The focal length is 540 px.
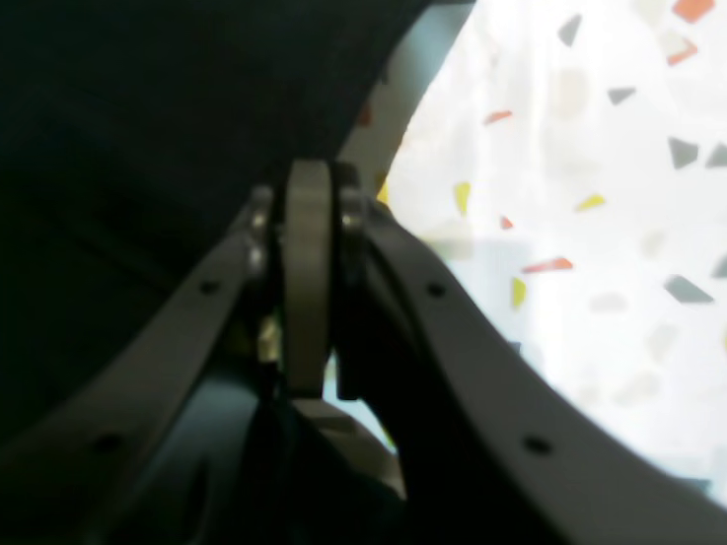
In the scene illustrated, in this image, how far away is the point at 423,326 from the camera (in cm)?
7.7

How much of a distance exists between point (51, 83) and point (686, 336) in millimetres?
191

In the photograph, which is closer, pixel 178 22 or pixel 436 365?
pixel 436 365

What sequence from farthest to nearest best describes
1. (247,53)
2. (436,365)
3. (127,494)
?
(247,53), (436,365), (127,494)

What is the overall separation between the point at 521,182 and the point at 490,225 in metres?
0.014

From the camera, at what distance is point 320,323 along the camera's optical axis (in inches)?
3.85

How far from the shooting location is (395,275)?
0.289 feet

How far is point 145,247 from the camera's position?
0.488 feet

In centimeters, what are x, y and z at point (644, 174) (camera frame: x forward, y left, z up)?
(14.8, -7.4, 2.6)

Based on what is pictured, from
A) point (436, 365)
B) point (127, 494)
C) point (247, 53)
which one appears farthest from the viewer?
point (247, 53)

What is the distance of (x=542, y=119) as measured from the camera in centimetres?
14.7

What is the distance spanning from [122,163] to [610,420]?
0.157 metres

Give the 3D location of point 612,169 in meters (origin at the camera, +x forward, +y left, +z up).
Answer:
(0.148, -0.066, 0.028)

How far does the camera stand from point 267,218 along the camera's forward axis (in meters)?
0.101

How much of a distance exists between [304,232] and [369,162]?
0.208 ft

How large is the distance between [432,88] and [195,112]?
65 millimetres

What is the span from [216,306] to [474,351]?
3.7 centimetres

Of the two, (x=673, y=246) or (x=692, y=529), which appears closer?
(x=692, y=529)

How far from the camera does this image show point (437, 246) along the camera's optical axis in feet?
0.519

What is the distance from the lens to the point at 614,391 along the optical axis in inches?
6.35

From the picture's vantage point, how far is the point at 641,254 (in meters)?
0.152

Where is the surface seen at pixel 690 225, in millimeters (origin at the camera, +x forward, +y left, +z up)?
(149, -86, 13)

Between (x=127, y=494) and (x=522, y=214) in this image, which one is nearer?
(x=127, y=494)
